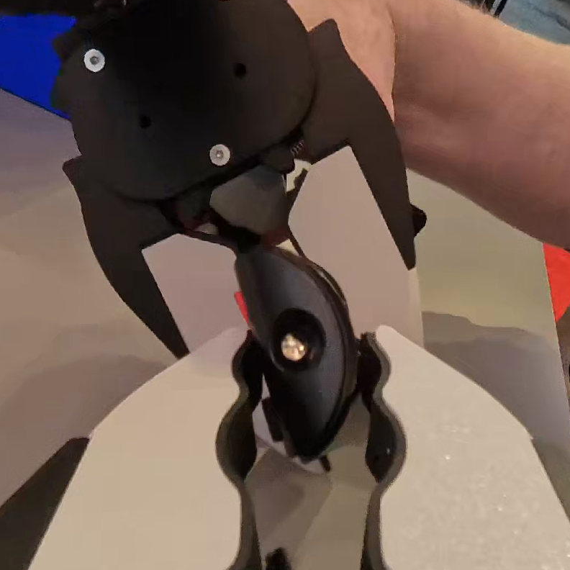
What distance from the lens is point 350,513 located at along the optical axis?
0.856ft

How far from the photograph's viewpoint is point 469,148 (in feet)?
0.93

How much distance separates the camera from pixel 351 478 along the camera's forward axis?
0.28m

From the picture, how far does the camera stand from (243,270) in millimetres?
116

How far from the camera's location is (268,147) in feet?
0.57

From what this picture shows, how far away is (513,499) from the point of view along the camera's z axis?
75mm

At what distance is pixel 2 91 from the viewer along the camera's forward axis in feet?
1.31
